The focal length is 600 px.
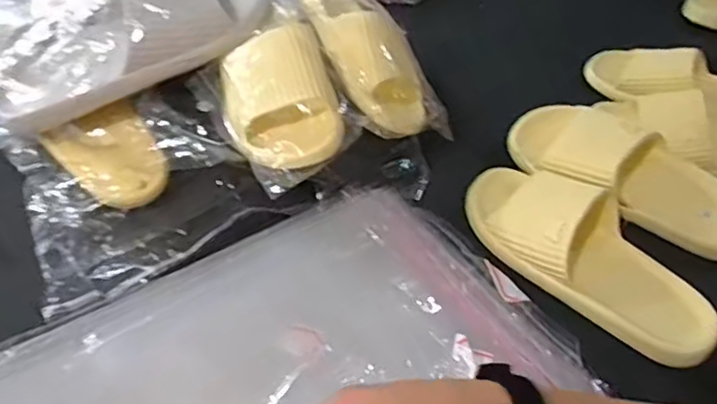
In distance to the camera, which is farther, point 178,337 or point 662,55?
point 662,55

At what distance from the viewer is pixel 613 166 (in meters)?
0.581

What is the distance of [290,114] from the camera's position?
1.724 feet

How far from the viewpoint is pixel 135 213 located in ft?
1.917

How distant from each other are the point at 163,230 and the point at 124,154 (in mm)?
82

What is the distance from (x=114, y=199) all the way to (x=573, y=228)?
16.57 inches

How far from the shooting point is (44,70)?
22.36 inches

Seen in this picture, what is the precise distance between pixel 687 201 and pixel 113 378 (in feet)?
1.853

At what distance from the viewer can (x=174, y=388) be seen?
44.5cm

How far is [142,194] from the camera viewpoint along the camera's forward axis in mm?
582

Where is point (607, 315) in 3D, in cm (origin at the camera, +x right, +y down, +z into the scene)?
(22.3, 10.1, 52.0)

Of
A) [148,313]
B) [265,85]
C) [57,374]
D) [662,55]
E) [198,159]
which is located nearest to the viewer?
[57,374]

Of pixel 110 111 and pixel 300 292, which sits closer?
pixel 300 292

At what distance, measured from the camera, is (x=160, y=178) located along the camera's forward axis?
1.939 ft

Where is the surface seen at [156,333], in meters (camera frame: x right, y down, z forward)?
(-0.149, 0.098, 0.459)

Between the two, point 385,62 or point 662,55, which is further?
point 662,55

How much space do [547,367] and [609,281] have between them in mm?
124

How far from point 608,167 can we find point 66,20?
53.4 centimetres

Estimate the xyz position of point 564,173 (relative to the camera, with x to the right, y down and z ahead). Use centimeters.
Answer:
(21.5, -3.0, 61.6)

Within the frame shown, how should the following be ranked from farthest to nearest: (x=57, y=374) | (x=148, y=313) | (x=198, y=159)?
1. (x=198, y=159)
2. (x=148, y=313)
3. (x=57, y=374)

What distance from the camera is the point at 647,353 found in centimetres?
50.6

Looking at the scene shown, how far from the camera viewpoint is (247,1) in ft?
2.068
